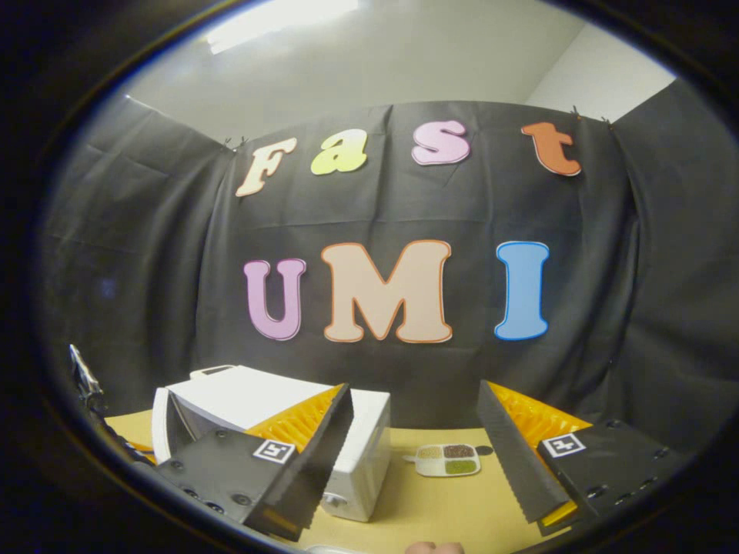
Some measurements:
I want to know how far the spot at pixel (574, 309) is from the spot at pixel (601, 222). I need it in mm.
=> Best guess: 326 millimeters.
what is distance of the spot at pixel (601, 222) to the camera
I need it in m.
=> Close to 0.478 meters.
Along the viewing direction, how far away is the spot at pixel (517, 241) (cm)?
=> 58.0 centimeters or so.
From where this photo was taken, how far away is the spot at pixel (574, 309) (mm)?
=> Roughly 505 millimeters.
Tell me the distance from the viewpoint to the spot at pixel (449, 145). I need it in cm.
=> Somewhere near 67.1 centimeters.
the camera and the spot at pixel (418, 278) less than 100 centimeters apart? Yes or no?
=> yes
